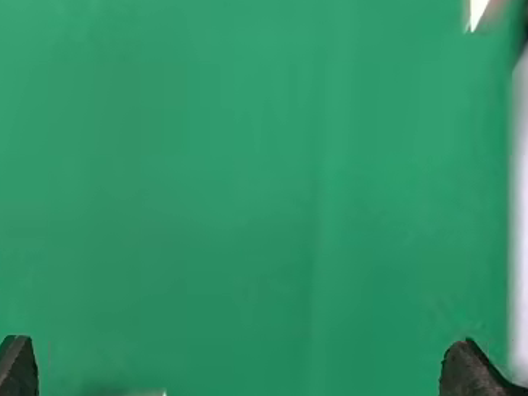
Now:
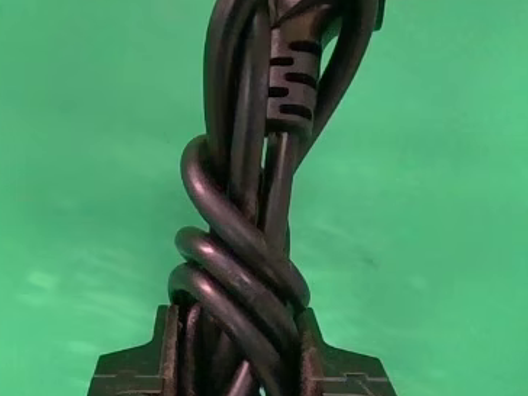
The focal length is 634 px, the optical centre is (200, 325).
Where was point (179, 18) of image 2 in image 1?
[11, 300]
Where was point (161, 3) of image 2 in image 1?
out of view
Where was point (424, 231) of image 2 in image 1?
out of view
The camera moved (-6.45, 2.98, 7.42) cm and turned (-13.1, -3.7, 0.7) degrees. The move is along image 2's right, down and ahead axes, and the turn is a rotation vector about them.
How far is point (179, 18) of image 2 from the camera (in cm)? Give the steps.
Match in image 1: (11, 300)
Lens distortion: small
Without the rotation = (11, 300) rotated by (13.1, 3.7, -0.7) degrees = (48, 155)
Parallax in y = 155 − 18 = 137 px
Pixels from centre = 155 − 325 = -170 px
Depth = (focal length × move down − pixels from centre × move ahead) / parallax = (634 × 2.98 − (-170) × 7.42) / 137 = (1889.32 − (-1261.4)) / 137 = 3150.72 / 137 = 23.0 cm
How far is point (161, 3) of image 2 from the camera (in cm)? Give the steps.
Match in image 1: out of view, so can't triangulate
Depth ≈ 22.3 cm
